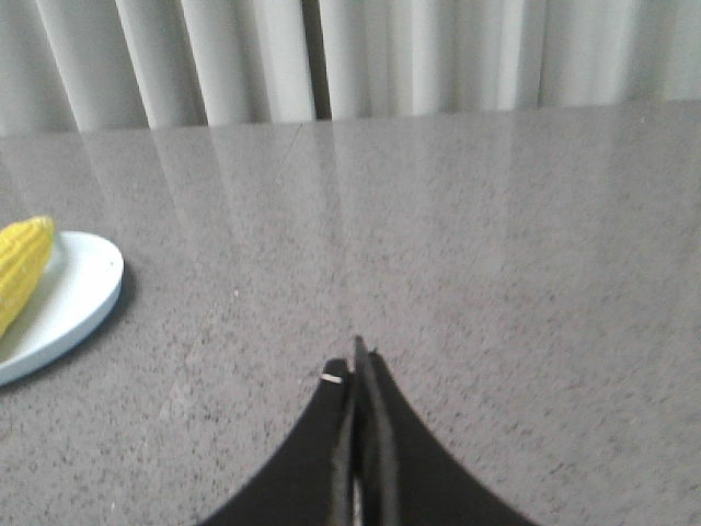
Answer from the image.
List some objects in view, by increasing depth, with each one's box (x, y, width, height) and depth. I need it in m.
- white plate: [0, 231, 124, 155], 0.425 m
- white curtain: [0, 0, 701, 135], 0.739 m

